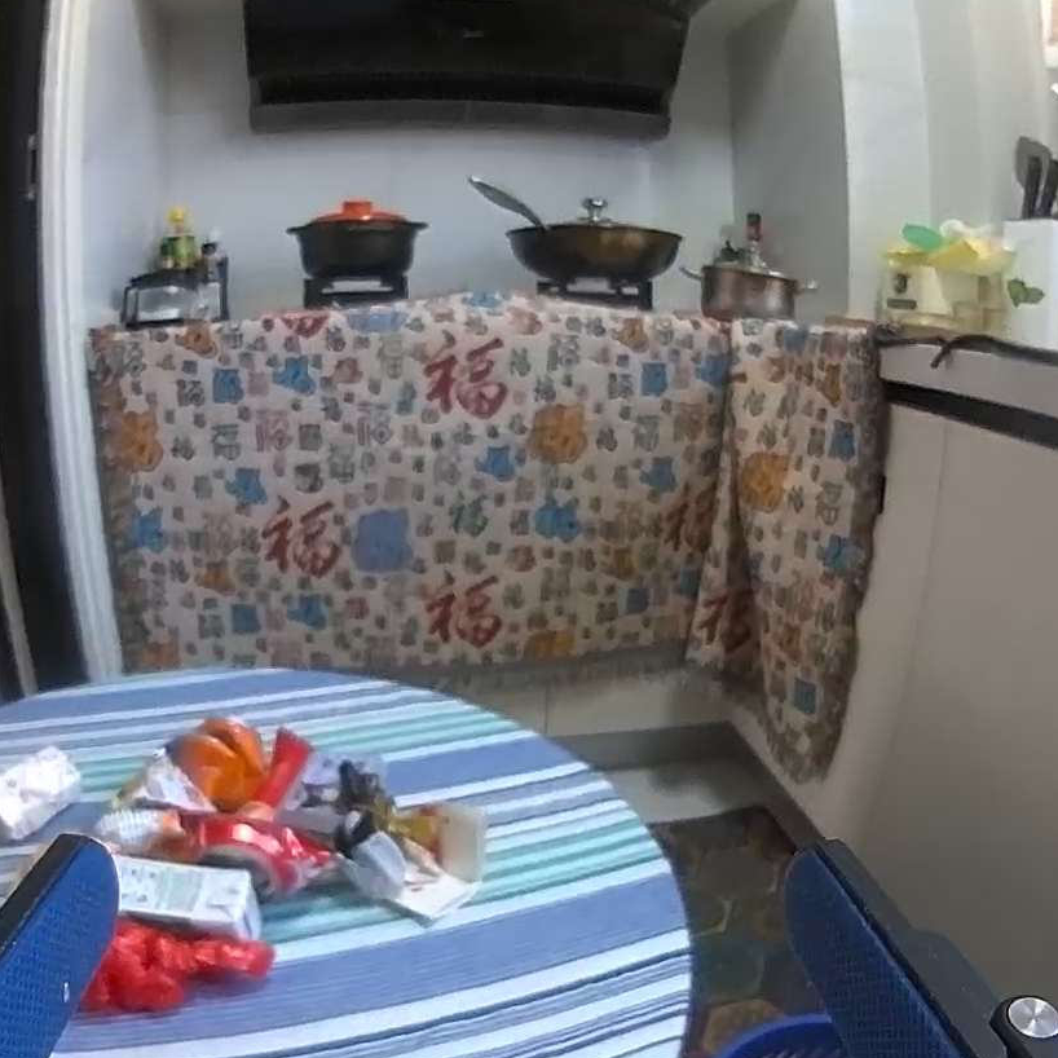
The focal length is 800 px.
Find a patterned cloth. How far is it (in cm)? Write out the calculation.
Location: (435, 486)
Edges: (460, 673), (497, 295)
Span in pixels = √((497 - 460)² + (673 - 295)²) = 380 px
True span ≈ 57.6 cm
Depth = focal length · true span / span in pixels = 800 · 57.6 / 380 = 121.3 cm
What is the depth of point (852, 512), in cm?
90.3
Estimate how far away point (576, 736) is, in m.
1.350
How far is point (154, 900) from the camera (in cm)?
38.9
